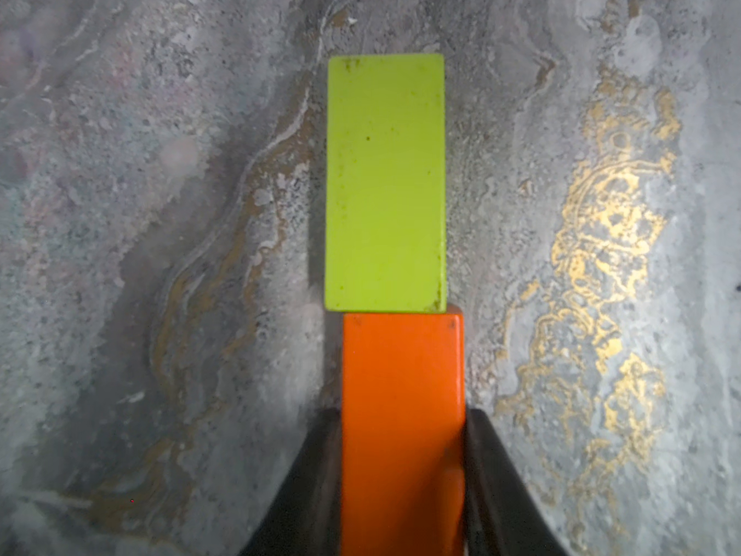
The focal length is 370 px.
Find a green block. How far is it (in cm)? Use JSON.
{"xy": [387, 169], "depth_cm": 8.5}
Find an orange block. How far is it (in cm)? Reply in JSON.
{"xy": [401, 355], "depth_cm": 8.2}
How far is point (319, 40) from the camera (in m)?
0.103
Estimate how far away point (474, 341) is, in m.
0.095
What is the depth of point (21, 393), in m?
0.101
